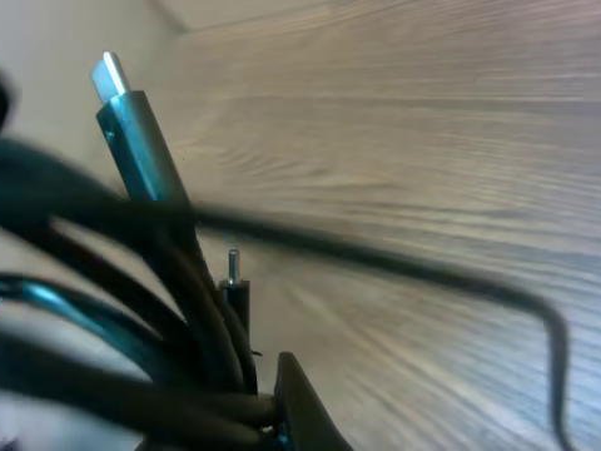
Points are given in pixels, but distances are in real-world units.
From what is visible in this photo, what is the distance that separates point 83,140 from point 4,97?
2.776 feet

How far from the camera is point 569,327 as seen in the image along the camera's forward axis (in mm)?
248

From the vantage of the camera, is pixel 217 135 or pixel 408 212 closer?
pixel 408 212

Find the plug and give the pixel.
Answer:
[132,119]

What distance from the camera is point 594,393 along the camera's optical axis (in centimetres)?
22.9

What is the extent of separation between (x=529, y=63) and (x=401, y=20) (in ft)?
0.566

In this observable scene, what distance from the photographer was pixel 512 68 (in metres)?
0.356

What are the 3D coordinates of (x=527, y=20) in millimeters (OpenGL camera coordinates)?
(196, 178, -371)

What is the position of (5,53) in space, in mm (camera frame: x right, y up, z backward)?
(-566, 331, -719)

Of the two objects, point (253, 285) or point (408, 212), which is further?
point (253, 285)

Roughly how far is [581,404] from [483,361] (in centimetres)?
4.9

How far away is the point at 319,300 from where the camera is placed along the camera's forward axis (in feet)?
1.146

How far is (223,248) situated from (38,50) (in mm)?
650

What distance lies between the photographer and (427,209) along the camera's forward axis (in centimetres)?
33.5

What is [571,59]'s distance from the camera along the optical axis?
33.0cm

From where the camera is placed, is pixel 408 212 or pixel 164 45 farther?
pixel 164 45

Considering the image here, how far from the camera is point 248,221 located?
44.8 cm

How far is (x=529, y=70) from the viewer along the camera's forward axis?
346mm
